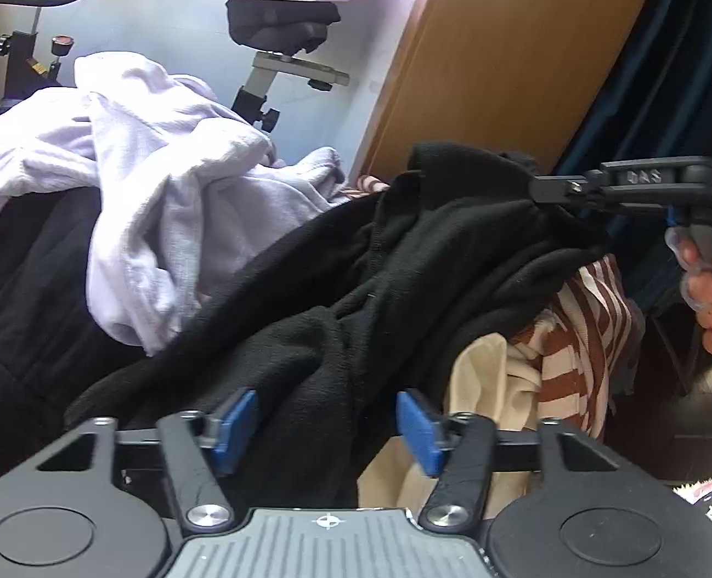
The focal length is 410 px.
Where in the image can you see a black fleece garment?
(379, 277)

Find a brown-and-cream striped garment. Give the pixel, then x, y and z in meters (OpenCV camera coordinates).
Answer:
(582, 332), at (0.171, 0.031, 0.275)

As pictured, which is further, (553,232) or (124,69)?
(124,69)

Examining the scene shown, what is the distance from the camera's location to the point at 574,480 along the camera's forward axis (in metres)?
0.064

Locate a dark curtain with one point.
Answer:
[654,47]

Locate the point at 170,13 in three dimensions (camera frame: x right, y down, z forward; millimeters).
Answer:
(-484, -755, 849)

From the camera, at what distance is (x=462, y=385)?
0.236 metres

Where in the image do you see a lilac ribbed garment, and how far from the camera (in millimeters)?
(150, 183), 225 millimeters

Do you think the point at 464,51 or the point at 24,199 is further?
the point at 464,51

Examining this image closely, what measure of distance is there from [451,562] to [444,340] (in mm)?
190

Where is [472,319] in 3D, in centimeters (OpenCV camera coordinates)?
(7.0, 1.8, 24.2)

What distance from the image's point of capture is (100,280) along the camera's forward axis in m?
0.195

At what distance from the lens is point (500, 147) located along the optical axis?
1.942ft

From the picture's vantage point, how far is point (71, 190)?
0.791 feet

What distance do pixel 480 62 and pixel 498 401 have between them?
18.29 inches

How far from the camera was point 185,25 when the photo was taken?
87.6 centimetres

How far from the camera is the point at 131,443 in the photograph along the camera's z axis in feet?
0.255

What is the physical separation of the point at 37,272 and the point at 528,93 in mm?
630

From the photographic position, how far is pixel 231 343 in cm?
20.3

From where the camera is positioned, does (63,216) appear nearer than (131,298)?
No

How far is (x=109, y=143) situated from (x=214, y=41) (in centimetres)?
88.6
